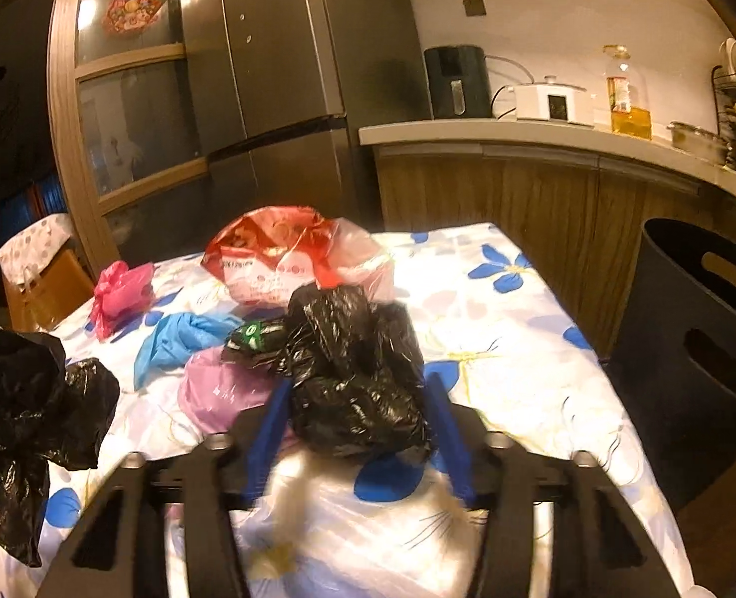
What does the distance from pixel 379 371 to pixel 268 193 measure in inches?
39.02

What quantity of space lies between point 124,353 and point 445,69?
1148mm

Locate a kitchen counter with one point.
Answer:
(534, 131)

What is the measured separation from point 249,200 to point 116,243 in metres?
0.571

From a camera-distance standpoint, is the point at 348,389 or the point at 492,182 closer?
the point at 348,389

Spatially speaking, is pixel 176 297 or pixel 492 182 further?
pixel 492 182

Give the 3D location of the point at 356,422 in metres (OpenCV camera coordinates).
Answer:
(-0.004, 0.046, 0.108)

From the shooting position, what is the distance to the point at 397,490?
0.396ft

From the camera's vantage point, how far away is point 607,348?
0.693 meters

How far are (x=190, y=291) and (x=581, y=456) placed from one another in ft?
1.269

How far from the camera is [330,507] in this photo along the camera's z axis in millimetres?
116

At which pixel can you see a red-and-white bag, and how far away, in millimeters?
(289, 260), 219 millimeters

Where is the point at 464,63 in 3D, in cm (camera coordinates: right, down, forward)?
(34.0, -81.3, 79.4)

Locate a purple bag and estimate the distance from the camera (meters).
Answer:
[219,389], 0.134 meters

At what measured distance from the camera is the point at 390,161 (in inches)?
32.16

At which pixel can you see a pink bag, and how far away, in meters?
(119,290), 0.266 meters

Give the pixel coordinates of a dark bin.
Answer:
(698, 339)

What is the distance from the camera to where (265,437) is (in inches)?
3.08

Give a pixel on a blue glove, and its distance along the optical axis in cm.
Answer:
(180, 345), 20.3 cm

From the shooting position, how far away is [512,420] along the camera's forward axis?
0.147 meters

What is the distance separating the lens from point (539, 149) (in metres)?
0.580

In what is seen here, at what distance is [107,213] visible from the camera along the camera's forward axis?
81.9cm

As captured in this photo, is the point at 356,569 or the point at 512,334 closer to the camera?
the point at 356,569
